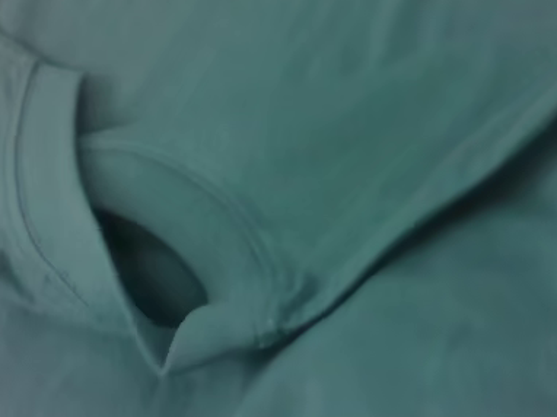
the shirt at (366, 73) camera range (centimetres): 30.0
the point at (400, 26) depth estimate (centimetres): 30.3
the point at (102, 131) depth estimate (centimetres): 34.1
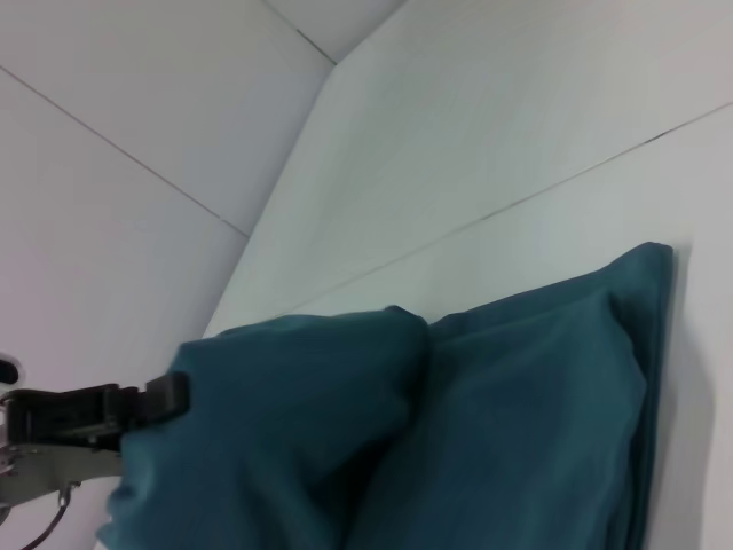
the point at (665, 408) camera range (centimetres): 30.9
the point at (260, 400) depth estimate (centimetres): 37.8
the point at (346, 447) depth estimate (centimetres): 40.2
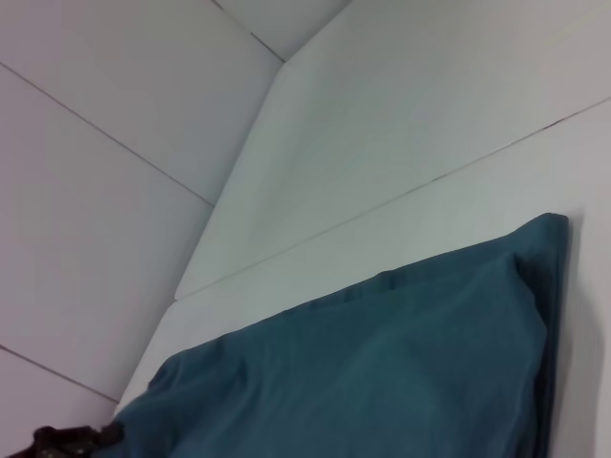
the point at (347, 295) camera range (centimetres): 51.8
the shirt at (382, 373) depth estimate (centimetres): 42.0
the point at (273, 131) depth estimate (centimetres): 103.1
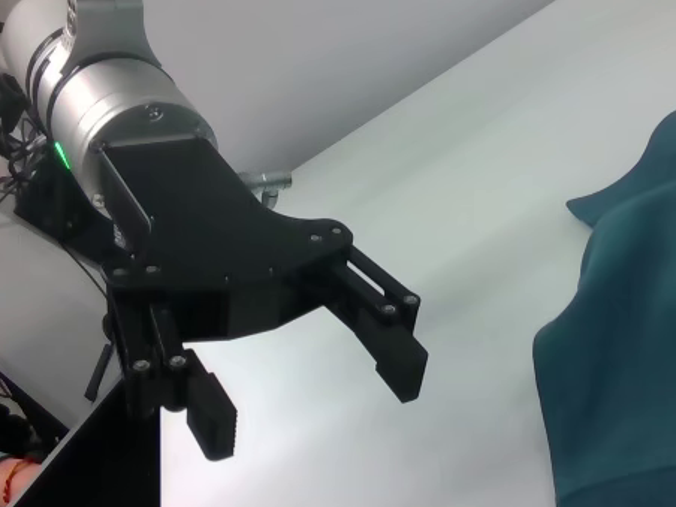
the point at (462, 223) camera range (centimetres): 55.1
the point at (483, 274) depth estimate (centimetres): 49.6
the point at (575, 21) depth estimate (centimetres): 69.4
